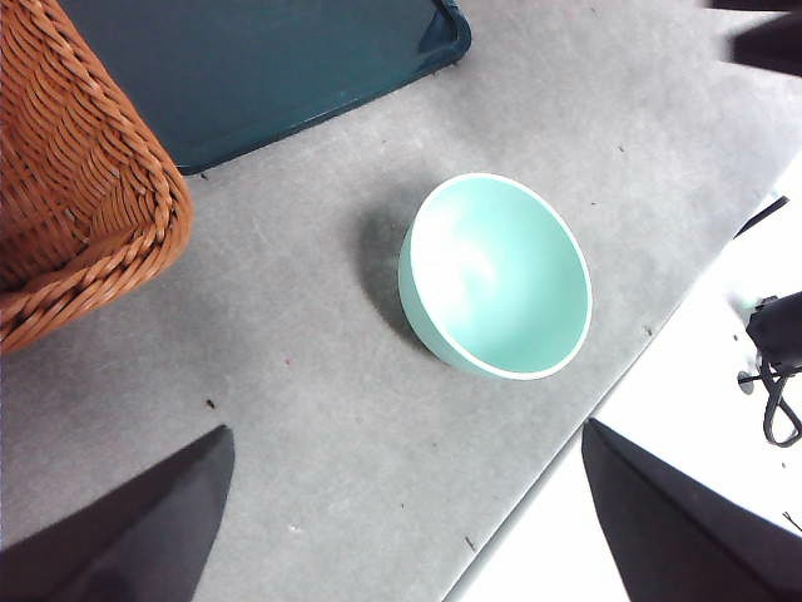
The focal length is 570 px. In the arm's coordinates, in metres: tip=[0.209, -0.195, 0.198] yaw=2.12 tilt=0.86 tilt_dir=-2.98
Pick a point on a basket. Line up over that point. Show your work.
Basket: pixel (75, 188)
Going straight down, the gripper lands at: (261, 505)
Gap right in the image ≈ -0.102 m
Gap up in the image ≈ 0.128 m
Image right, in the arm's axes = (cos(yaw), sin(yaw)) = (cos(2.12), sin(2.12)) = (-0.522, 0.853)
Image up, in the arm's axes = (-sin(yaw), cos(yaw)) = (-0.853, -0.522)
Move = gap right × image right + gap up × image up = -0.102 × (-0.522, 0.853) + 0.128 × (-0.853, -0.522) = (-0.056, -0.154) m
Target = tip + move = (0.209, -0.195) + (-0.056, -0.154) = (0.153, -0.349) m
Length of the move = √((-0.056)² + (-0.154)²) = 0.164 m
Lined up to begin with (within 0.02 m)? 0.164 ≥ 0.02, so no
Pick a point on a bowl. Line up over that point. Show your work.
Bowl: pixel (501, 277)
Going straight down, the gripper lands at: (261, 505)
Gap right in the image ≈ 0.141 m
Gap up in the image ≈ 0.146 m
Image right, in the arm's axes = (cos(yaw), sin(yaw)) = (cos(2.12), sin(2.12)) = (-0.522, 0.853)
Image up, in the arm's axes = (-sin(yaw), cos(yaw)) = (-0.853, -0.522)
Move = gap right × image right + gap up × image up = 0.141 × (-0.522, 0.853) + 0.146 × (-0.853, -0.522) = (-0.198, 0.044) m
Target = tip + move = (0.209, -0.195) + (-0.198, 0.044) = (0.011, -0.151) m
Length of the move = √((-0.198)² + 0.044²) = 0.203 m
Lined up to begin with (within 0.02 m)? 0.203 ≥ 0.02, so no
